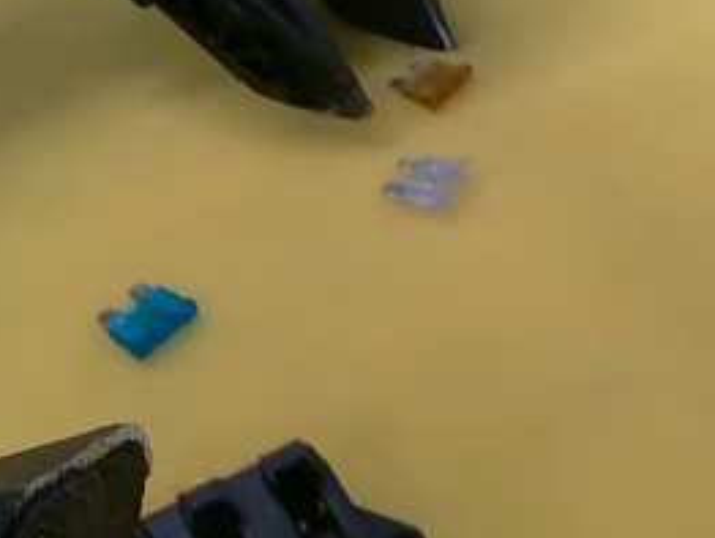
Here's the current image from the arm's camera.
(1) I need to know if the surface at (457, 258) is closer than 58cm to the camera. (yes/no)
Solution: yes
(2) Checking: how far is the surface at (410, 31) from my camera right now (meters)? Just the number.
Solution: 0.335
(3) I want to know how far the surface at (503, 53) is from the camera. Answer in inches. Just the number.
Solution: 13.1
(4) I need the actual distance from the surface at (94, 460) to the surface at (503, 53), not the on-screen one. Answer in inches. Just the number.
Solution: 10.5
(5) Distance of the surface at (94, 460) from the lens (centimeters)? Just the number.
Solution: 9.1
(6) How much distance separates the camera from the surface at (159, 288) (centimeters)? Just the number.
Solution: 26.8
